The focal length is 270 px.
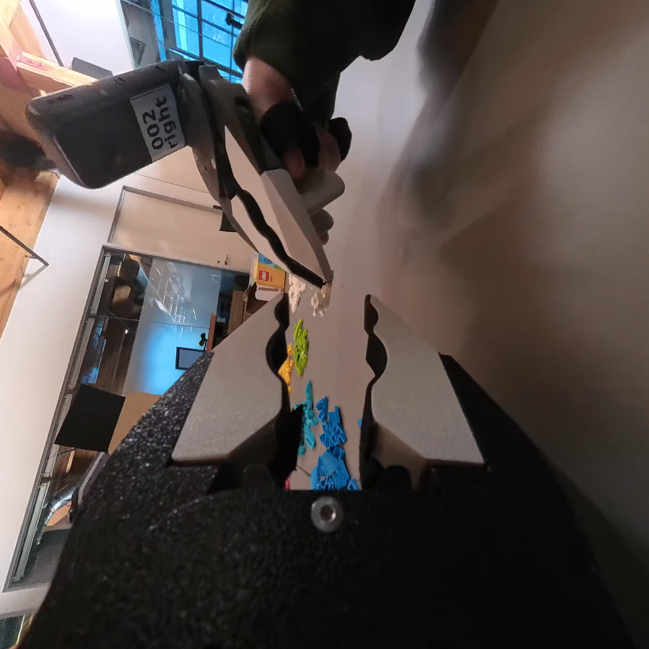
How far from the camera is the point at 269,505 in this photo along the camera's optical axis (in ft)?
0.166

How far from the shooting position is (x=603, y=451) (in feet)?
0.256

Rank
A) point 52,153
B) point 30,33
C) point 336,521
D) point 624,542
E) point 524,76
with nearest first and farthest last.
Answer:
point 336,521 < point 624,542 < point 524,76 < point 52,153 < point 30,33

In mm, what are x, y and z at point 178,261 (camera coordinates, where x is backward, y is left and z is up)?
(-3933, 2102, 906)

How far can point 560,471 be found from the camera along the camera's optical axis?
0.086 m

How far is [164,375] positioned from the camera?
3553mm

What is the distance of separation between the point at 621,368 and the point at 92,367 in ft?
14.358

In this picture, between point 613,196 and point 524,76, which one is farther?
point 524,76

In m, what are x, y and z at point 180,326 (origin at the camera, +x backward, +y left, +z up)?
(-3.761, 1.987, -0.026)

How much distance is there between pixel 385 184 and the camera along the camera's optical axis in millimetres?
221

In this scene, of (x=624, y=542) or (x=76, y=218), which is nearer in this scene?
(x=624, y=542)

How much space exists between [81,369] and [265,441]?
14.270ft

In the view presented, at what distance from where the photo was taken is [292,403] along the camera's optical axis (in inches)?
15.52

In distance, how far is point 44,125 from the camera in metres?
0.138

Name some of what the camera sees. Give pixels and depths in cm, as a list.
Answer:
- white assembly (325, 289): 15.5 cm

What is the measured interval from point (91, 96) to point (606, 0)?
231mm

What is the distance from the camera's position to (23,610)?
259.1 centimetres

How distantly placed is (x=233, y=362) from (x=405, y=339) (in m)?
0.062
